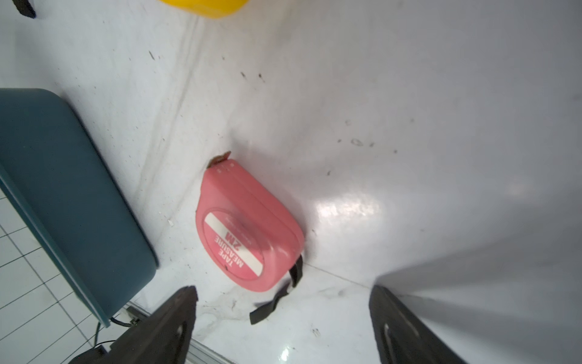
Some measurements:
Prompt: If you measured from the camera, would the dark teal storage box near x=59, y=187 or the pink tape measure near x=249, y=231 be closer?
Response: The pink tape measure, it seems.

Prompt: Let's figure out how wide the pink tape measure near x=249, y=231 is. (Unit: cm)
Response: Roughly 6.9 centimeters.

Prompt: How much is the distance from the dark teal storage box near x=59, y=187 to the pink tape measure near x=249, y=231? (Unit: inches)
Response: About 7.8 inches, straight-line.

